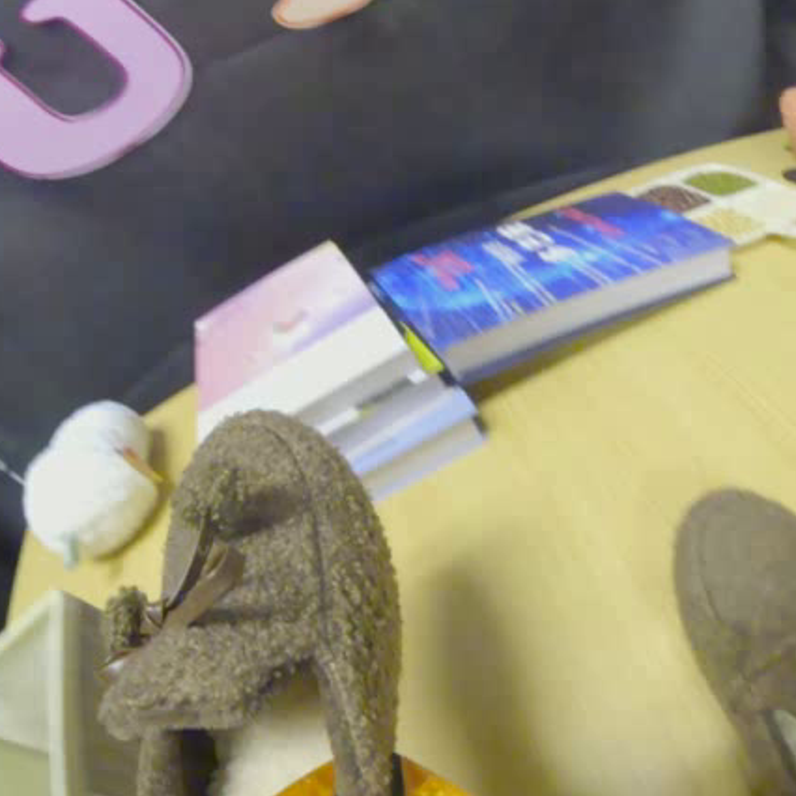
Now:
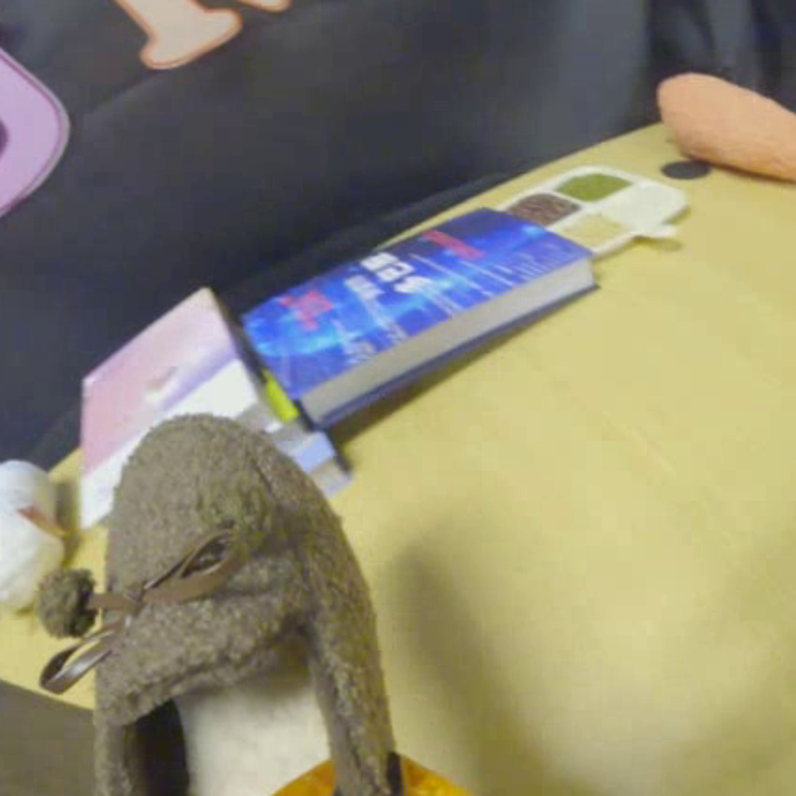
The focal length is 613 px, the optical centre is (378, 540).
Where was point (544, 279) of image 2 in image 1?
[688, 262]
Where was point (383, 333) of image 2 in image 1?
[532, 295]
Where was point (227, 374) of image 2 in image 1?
[367, 320]
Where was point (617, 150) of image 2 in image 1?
[740, 151]
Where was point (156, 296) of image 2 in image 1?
[272, 250]
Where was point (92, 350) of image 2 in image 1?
[201, 297]
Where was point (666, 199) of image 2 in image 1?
[792, 201]
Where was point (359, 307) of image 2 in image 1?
[502, 270]
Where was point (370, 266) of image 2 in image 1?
[507, 234]
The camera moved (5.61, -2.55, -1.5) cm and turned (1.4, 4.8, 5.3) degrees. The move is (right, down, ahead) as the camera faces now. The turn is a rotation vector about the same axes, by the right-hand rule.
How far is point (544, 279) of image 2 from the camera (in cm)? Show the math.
Same point in image 1: (688, 262)
Lens distortion: too large to triangulate
Estimated depth ≈ 43.9 cm
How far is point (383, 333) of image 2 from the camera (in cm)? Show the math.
Same point in image 1: (532, 295)
Lens distortion: too large to triangulate
Estimated depth ≈ 44.5 cm
